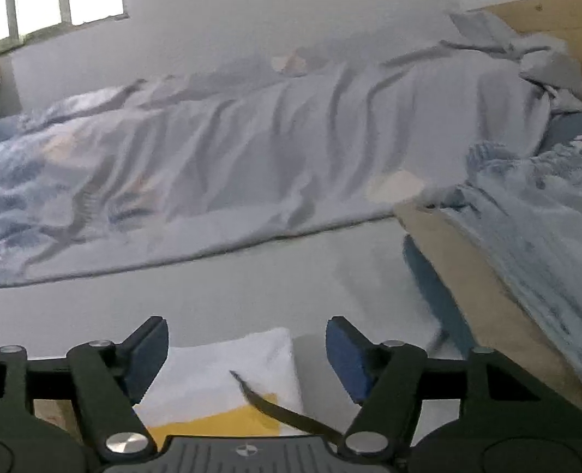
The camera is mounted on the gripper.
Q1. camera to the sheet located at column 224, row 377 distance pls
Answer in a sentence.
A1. In this image, the depth of the sheet located at column 224, row 377 is roughly 280 mm.

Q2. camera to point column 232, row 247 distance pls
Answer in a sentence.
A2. In this image, the depth of point column 232, row 247 is roughly 564 mm.

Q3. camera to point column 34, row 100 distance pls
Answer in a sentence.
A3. In this image, the depth of point column 34, row 100 is roughly 1121 mm.

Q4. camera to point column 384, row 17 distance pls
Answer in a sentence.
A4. In this image, the depth of point column 384, row 17 is roughly 1231 mm.

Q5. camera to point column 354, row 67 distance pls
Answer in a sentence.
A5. In this image, the depth of point column 354, row 67 is roughly 879 mm.

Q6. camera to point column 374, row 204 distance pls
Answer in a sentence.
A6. In this image, the depth of point column 374, row 204 is roughly 635 mm.

